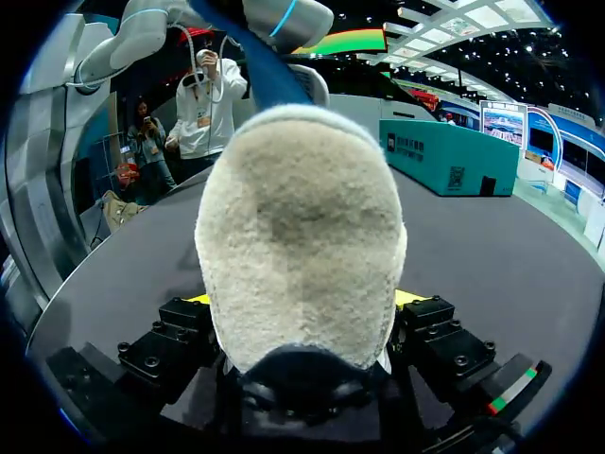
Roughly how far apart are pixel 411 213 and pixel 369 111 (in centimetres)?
247.8

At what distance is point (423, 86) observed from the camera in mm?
3471

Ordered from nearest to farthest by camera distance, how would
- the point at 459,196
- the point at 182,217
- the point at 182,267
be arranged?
1. the point at 182,267
2. the point at 182,217
3. the point at 459,196

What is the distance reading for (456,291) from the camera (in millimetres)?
127

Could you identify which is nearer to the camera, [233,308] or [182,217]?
[233,308]

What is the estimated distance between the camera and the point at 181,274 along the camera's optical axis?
16.6 centimetres

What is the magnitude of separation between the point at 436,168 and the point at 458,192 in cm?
6.9

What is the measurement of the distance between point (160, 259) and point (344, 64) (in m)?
2.82

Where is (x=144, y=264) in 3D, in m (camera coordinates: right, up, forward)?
(-0.193, -0.055, 0.175)

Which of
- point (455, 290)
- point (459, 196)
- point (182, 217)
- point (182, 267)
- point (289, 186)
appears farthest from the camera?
point (459, 196)

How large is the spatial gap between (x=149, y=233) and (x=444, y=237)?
41.6cm

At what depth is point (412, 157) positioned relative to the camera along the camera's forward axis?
1.351 ft

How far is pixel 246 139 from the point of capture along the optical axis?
0.05m

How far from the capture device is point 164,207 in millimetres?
340

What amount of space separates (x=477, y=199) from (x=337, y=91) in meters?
2.44

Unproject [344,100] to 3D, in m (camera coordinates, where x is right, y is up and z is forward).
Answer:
(0.469, 1.456, 2.169)

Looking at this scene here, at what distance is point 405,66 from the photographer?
3308 millimetres

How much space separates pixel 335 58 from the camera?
197.5 cm

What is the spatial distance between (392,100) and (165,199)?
9.027 ft

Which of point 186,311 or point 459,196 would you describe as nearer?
point 186,311

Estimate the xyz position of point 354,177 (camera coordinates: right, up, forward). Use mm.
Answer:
(11, 10, 47)

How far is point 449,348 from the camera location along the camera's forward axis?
4.3 cm

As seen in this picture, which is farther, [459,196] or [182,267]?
[459,196]
